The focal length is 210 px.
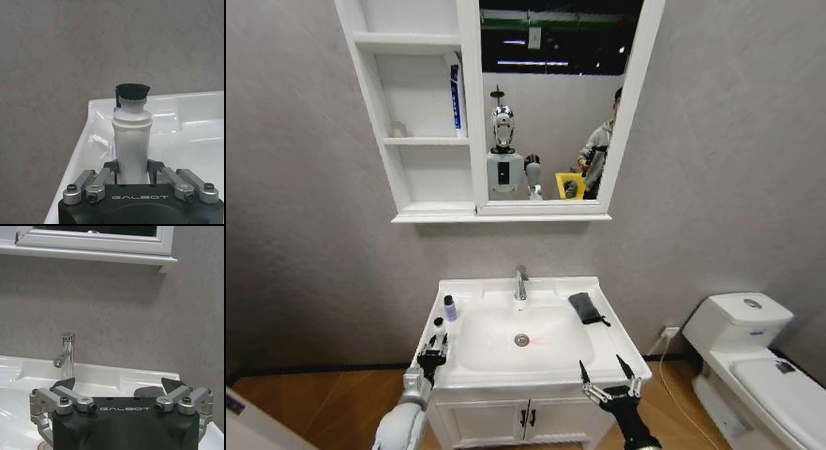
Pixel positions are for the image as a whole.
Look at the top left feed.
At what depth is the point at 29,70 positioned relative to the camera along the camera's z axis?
19.82 inches

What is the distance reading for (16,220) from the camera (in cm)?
63.8

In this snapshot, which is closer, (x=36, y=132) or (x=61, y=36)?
(x=61, y=36)

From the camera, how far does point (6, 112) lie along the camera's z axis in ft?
1.752

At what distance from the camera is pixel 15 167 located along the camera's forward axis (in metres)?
0.582

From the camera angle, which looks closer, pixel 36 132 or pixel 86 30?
pixel 86 30

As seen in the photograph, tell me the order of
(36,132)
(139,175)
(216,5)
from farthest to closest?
(36,132) > (216,5) > (139,175)

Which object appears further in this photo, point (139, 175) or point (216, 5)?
point (216, 5)

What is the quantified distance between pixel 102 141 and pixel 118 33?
0.252 m

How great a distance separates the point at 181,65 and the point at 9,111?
445 millimetres

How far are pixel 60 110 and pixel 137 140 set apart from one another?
369 millimetres

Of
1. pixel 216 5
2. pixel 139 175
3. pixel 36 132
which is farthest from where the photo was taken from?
pixel 36 132

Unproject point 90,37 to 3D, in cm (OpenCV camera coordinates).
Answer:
(-4.9, -17.1, 47.8)

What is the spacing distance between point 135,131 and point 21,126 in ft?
1.436

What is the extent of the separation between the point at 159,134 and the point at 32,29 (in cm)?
37.0

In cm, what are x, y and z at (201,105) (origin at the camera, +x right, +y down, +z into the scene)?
(21.9, -1.6, 49.3)

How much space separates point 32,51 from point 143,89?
38.9cm

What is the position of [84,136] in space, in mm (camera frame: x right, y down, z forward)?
(-47, 44, 363)

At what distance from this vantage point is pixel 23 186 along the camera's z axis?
0.600 metres

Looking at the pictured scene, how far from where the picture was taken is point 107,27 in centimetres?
47.2

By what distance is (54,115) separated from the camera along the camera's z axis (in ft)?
1.753

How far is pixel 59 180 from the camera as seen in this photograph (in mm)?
591

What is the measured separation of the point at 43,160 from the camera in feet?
1.882
